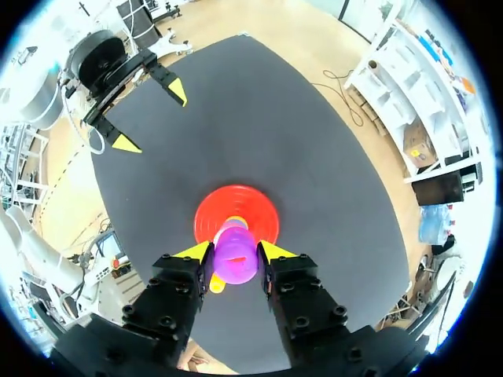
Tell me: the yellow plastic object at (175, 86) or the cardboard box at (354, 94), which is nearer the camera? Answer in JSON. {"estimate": "yellow plastic object"}
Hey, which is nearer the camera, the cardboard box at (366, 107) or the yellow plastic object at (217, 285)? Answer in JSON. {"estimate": "yellow plastic object"}
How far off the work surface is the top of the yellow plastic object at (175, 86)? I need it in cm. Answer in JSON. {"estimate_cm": 18.6}
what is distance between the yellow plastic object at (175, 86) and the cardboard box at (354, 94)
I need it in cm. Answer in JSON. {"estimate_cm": 167.2}
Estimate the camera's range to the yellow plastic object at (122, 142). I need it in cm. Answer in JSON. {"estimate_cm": 16.0}
